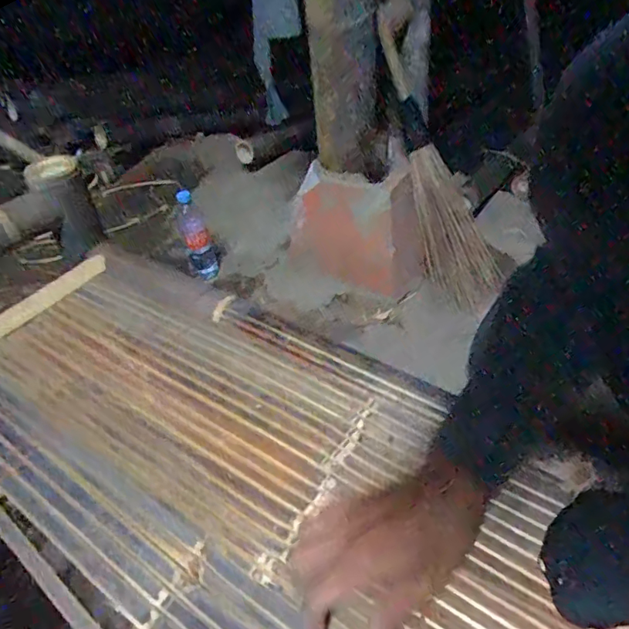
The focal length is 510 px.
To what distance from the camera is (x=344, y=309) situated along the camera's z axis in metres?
1.186

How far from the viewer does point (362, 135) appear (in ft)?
3.551

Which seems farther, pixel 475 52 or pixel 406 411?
pixel 475 52

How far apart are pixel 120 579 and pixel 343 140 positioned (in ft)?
2.973

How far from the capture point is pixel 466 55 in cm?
105.1

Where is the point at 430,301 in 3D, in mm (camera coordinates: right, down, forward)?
(263, -30, 1153)

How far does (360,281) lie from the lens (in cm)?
122.8

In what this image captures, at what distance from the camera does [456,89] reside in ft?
3.552

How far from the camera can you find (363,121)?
106.0cm

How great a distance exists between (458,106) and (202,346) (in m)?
0.801

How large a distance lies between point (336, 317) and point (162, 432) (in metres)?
0.658

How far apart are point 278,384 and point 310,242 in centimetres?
69.3

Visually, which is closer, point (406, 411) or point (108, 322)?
point (406, 411)

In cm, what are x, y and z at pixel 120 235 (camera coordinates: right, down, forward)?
(-51.3, -20.9, 134.2)

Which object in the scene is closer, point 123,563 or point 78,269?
point 123,563

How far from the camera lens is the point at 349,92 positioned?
3.277 ft

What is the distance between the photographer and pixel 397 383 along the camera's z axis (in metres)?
0.586

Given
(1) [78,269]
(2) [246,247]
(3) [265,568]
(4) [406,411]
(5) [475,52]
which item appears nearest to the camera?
(3) [265,568]

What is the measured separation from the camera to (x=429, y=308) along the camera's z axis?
1142 millimetres

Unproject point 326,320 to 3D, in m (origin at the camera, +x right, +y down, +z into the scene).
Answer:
(0.029, 0.014, 1.169)

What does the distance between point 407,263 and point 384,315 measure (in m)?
0.136

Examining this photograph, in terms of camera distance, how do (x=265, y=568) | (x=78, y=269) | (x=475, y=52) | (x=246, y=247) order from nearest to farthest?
(x=265, y=568), (x=78, y=269), (x=475, y=52), (x=246, y=247)

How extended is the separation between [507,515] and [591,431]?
0.363ft
